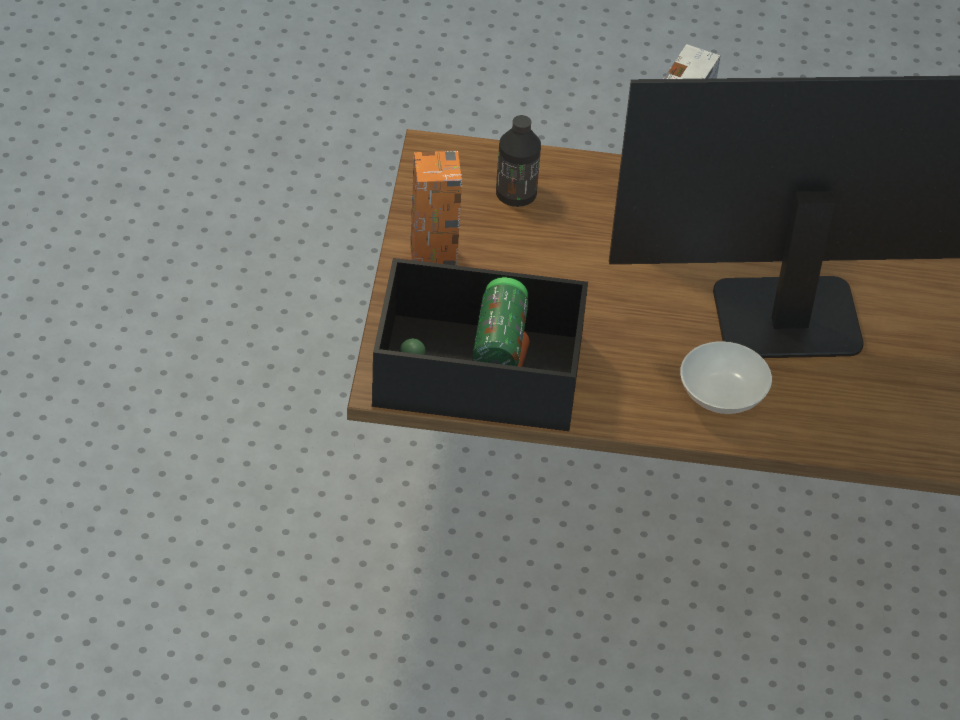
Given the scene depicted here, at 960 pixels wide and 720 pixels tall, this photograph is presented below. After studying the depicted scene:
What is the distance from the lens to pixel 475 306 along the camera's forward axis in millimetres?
3823

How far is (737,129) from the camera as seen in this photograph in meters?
3.590

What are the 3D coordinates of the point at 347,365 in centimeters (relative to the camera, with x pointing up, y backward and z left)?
(-1.0, -469.6, 25.1)

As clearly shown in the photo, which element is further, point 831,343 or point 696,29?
point 696,29

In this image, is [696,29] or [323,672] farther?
[696,29]

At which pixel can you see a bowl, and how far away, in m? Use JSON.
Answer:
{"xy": [725, 377], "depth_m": 3.802}

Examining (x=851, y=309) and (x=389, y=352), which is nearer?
(x=389, y=352)

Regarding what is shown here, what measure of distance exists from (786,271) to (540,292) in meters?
0.376

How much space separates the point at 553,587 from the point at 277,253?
0.967m

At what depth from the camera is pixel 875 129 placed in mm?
3609

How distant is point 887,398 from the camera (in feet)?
12.447

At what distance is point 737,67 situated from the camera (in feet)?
17.536

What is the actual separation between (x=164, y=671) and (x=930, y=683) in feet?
4.298

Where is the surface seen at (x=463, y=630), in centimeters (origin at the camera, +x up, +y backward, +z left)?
(-46.8, -428.6, 2.9)

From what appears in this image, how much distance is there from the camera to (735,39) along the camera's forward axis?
5409 mm

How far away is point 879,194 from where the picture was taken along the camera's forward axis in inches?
145.96

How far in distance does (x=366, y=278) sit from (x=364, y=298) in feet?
0.180

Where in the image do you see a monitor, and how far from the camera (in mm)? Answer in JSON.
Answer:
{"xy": [789, 192], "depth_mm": 3691}

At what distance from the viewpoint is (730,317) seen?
3.881 metres
